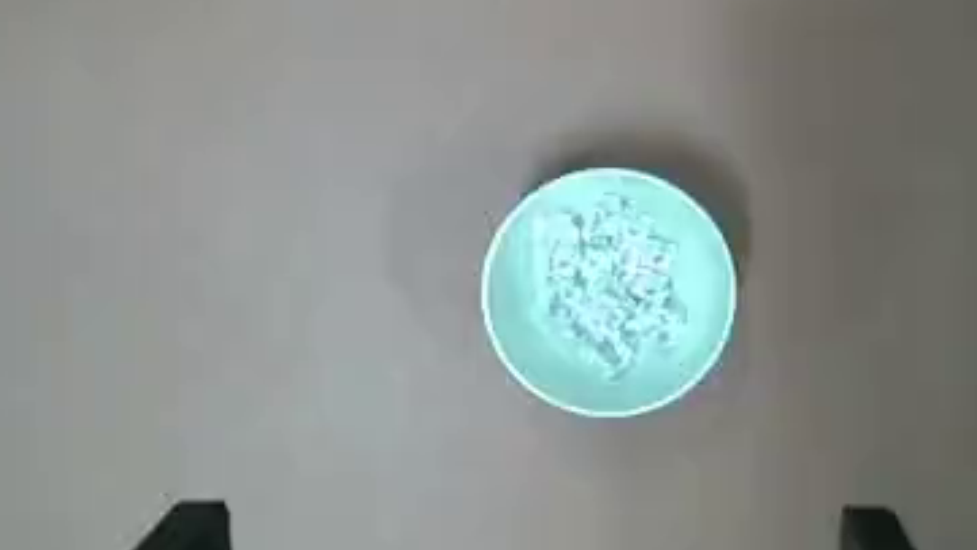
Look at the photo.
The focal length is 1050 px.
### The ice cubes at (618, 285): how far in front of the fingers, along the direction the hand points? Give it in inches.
17.2 in

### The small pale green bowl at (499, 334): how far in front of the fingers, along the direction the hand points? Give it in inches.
16.0 in

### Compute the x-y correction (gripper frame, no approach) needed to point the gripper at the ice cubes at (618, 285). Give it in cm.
1.3 cm to the right, then 6.3 cm down

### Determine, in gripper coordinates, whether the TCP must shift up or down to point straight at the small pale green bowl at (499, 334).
Down

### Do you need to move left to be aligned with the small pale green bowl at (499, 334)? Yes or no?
Yes

